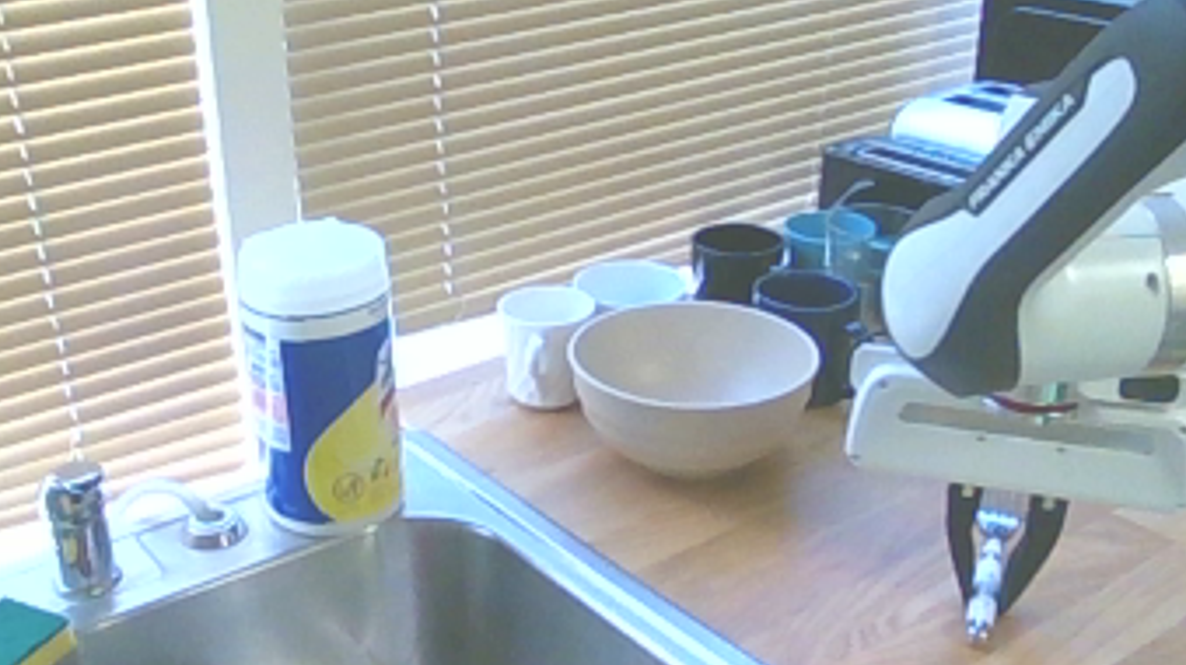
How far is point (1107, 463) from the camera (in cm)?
81.8
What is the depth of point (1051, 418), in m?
0.81
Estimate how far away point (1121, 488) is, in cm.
82.1
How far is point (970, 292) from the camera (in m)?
0.65
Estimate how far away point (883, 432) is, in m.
0.86
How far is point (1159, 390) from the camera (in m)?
0.77
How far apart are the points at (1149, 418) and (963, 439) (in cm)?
10.0
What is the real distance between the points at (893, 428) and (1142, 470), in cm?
13.8
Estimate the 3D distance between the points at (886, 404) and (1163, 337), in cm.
20.0
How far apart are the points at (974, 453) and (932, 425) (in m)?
0.03
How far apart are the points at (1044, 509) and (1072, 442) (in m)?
0.05
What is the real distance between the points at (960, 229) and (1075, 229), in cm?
6.7
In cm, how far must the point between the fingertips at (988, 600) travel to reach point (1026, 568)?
4.3
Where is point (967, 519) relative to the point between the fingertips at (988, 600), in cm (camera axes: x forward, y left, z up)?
-3.3, 2.7, 5.7
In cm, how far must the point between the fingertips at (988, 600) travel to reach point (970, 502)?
8.4
